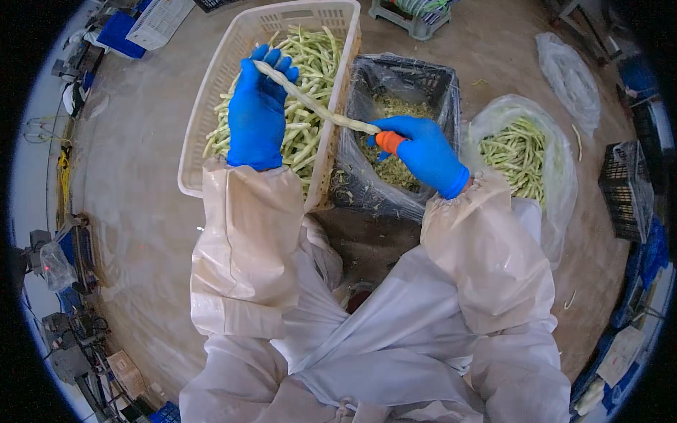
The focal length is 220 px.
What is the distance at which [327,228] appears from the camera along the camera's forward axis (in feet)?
2.355

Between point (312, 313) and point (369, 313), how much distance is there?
0.334ft

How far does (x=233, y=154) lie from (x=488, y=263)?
326 mm

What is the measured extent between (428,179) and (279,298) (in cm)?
24.1

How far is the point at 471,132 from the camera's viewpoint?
1.901 ft

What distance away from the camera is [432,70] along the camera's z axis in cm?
46.6

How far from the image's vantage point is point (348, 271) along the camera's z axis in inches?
28.58

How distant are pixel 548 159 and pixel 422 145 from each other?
0.611 meters

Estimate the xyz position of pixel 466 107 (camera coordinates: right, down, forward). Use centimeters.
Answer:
(46.0, -38.3, 64.1)

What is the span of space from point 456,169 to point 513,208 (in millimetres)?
152

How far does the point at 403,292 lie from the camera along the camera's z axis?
1.203 feet

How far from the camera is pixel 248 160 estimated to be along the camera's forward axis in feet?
0.699

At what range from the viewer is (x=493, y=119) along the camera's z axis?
543 millimetres

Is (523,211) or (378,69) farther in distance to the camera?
(378,69)

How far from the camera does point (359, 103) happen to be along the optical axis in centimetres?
50.8

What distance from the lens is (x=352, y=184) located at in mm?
498

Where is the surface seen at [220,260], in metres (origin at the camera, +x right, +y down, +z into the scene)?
(-0.140, 0.057, 0.229)

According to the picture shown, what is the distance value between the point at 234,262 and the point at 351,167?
0.341 meters

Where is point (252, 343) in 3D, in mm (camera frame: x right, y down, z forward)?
(-106, 159, 219)
